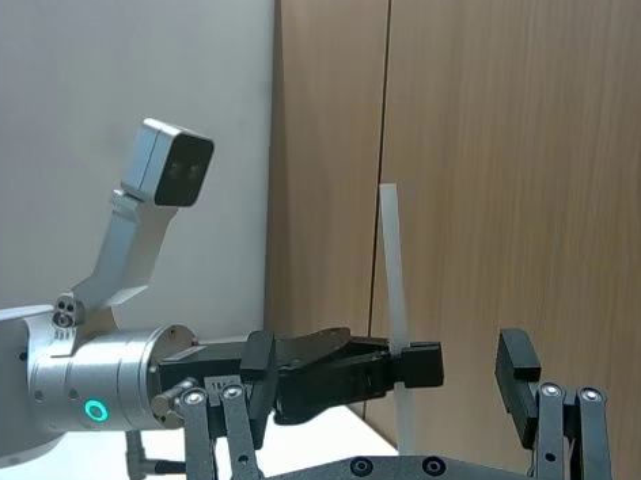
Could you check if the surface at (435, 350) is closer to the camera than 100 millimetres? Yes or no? No.
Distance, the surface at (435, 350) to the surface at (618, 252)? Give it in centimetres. Straight line: 20.6 centimetres.
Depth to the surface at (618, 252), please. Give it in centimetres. The camera is 37.2 centimetres from the surface at (618, 252).
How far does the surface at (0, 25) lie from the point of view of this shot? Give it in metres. 0.753 metres, roughly.
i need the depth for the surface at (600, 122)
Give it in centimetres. 38.0 centimetres.
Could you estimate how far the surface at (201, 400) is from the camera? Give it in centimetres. Roughly 14.9 centimetres from the viewpoint.
